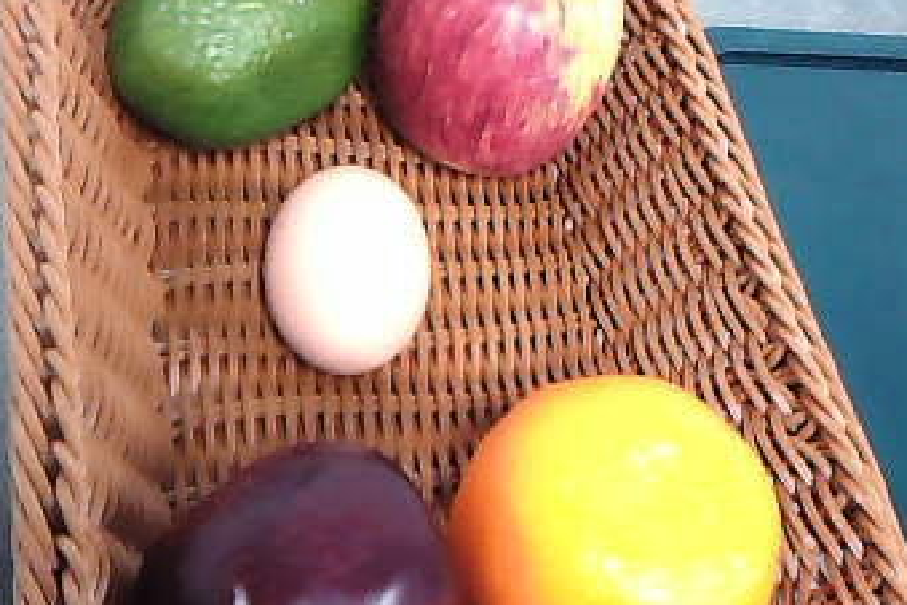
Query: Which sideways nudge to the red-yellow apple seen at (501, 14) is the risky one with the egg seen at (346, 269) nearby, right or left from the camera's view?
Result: left
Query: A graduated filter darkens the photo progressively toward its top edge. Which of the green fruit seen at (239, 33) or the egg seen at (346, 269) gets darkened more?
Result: the green fruit
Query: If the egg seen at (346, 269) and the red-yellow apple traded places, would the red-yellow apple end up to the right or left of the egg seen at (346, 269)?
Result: left
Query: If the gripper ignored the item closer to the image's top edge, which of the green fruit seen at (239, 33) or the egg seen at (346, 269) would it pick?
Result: the egg
